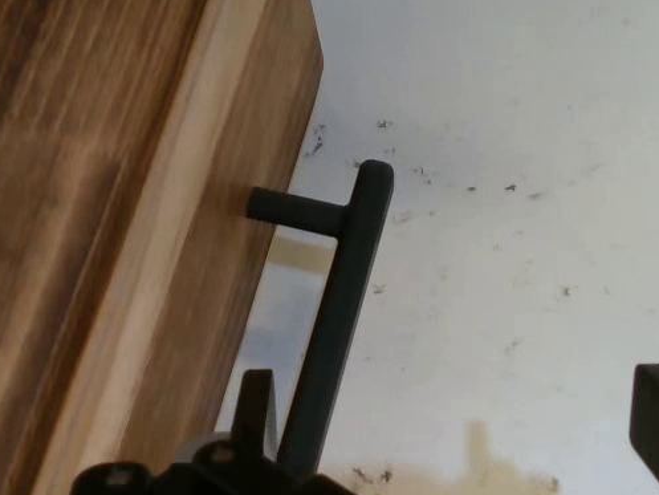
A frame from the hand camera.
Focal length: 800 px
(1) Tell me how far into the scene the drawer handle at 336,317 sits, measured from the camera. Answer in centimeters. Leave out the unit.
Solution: 30.1
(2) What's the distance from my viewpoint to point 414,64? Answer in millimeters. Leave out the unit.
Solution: 412
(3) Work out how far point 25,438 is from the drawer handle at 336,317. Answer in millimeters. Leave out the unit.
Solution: 116
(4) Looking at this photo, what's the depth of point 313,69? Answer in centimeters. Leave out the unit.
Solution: 39.0
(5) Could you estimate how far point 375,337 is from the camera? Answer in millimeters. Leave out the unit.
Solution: 371
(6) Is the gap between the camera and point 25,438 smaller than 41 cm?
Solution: Yes
